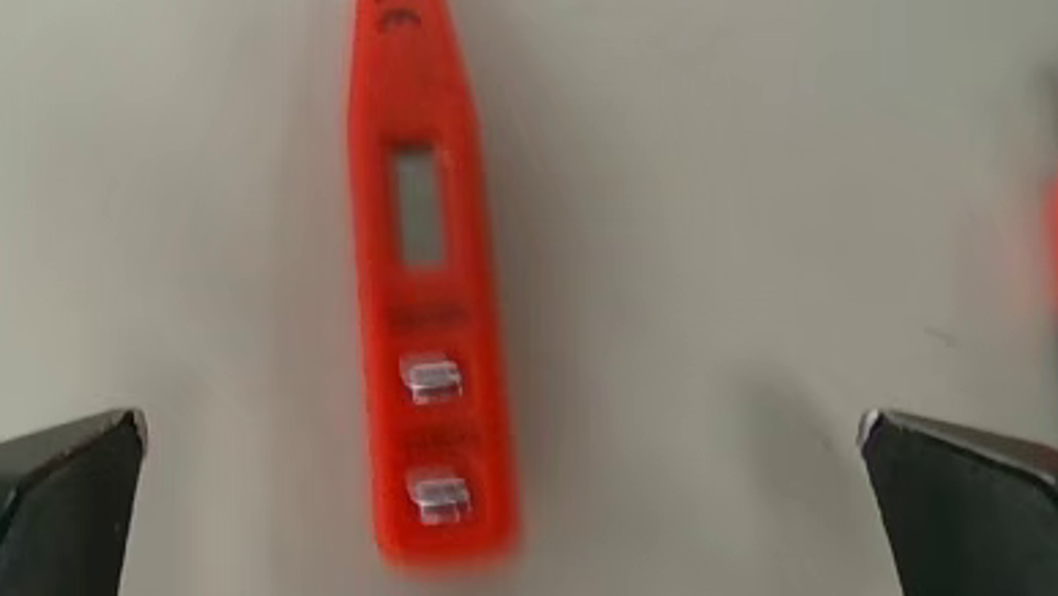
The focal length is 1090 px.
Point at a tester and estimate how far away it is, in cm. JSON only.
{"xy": [414, 255], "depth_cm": 14.2}
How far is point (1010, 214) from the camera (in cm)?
15.5
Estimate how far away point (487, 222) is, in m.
0.146
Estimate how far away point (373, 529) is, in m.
0.143
